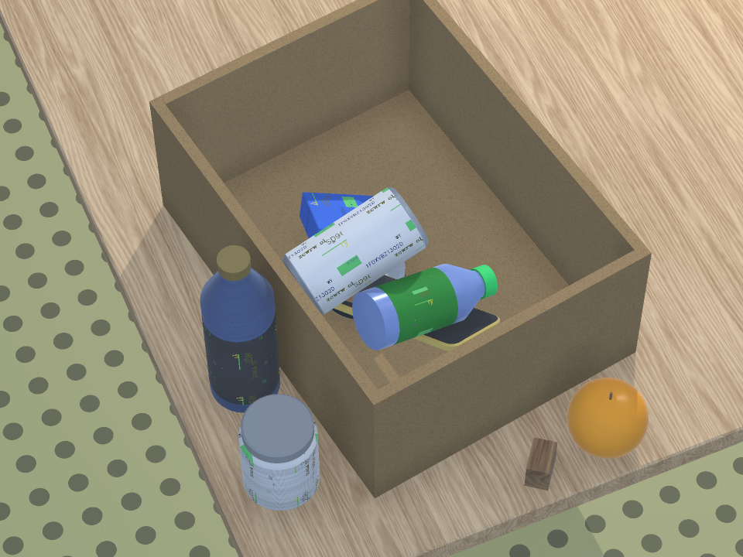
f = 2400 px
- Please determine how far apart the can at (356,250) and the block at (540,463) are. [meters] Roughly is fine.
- 0.3 meters.
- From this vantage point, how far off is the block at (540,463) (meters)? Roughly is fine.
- 2.2 meters.
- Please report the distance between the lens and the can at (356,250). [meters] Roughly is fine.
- 2.2 meters.
